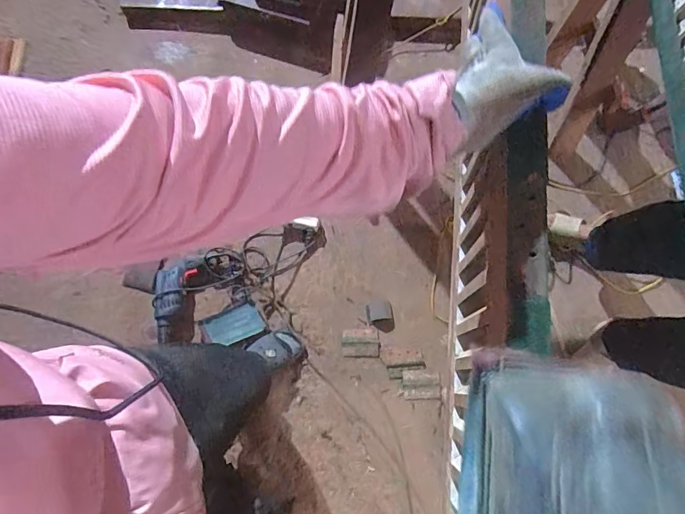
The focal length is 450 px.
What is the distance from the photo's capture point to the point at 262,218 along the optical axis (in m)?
0.295

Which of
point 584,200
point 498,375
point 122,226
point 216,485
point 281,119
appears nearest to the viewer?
point 122,226

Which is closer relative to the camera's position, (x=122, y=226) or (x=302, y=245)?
(x=122, y=226)

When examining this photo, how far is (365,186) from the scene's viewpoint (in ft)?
1.058

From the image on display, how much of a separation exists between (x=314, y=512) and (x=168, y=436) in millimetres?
908

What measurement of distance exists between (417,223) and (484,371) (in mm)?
1134

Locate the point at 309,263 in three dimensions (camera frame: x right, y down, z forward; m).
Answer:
(-0.097, 0.020, 1.313)

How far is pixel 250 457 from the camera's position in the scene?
1.205 meters

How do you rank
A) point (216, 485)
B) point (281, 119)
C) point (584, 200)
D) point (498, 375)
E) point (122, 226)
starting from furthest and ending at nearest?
point (584, 200) > point (216, 485) > point (498, 375) > point (281, 119) > point (122, 226)

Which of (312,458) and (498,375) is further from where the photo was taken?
(312,458)

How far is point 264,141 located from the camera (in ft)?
0.850

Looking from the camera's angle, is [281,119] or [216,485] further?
[216,485]

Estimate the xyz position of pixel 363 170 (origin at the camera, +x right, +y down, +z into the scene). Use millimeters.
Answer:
(14, -59, 306)

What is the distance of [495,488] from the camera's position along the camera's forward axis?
0.950 feet

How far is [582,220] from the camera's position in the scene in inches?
52.01

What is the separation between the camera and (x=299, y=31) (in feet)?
5.220

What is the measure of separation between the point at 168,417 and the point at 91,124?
0.306m

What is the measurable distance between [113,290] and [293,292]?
0.512 meters

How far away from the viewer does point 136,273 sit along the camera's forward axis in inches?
52.43

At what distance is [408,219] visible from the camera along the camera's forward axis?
56.67 inches

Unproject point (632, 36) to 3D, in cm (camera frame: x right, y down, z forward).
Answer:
(66.9, -50.9, 103.4)

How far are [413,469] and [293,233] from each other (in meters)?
0.721

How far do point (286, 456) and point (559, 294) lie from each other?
89.9 centimetres
